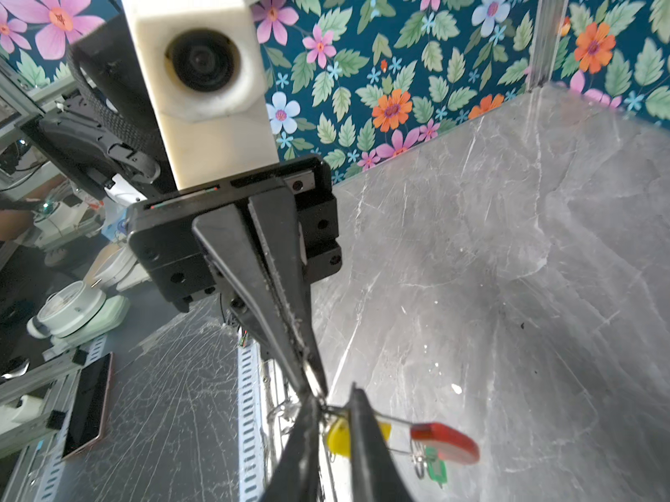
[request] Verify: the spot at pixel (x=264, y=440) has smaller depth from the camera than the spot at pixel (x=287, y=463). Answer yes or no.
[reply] No.
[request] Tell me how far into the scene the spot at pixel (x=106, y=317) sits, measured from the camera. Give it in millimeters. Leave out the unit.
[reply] 624
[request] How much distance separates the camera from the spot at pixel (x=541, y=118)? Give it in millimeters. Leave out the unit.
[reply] 605
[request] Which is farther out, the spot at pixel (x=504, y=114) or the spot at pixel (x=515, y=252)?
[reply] spot at pixel (x=504, y=114)
